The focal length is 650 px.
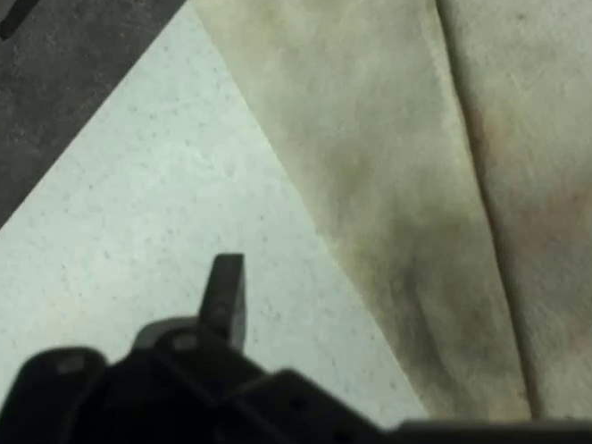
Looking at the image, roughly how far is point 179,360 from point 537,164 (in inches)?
4.63

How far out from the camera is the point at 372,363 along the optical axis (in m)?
0.229

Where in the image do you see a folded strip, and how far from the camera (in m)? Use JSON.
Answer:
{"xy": [370, 137], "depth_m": 0.203}

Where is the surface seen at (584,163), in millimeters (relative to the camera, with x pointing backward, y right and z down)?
(-175, 77, -16)

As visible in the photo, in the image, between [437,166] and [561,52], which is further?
[437,166]

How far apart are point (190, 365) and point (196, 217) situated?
0.142m

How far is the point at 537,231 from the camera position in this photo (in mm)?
187

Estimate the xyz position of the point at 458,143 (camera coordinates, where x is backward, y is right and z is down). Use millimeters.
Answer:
(-190, 47, -23)

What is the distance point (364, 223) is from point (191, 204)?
7.1 cm

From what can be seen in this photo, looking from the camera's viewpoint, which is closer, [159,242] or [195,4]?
[195,4]

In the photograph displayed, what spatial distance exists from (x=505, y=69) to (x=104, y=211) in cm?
17.1

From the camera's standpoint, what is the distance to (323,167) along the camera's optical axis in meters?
0.214

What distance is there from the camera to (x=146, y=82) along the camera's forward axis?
242 millimetres

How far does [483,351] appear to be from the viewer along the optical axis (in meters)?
0.206

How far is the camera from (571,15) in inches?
6.51

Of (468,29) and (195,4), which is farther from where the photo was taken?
(195,4)

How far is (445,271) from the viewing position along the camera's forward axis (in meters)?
0.205

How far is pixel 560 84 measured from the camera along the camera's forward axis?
17.2 cm
